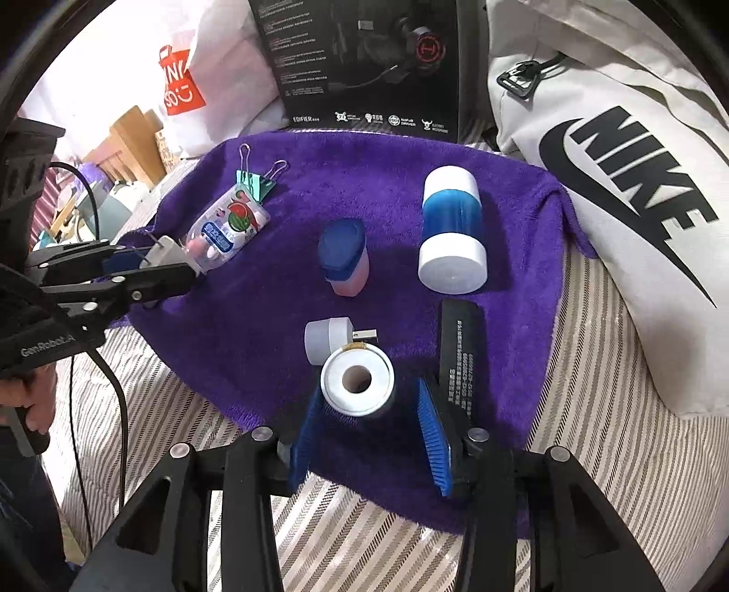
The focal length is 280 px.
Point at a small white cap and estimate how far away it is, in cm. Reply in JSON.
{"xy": [451, 262], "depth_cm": 12.6}
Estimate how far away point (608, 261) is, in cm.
12.5
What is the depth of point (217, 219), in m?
0.17
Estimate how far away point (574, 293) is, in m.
0.14
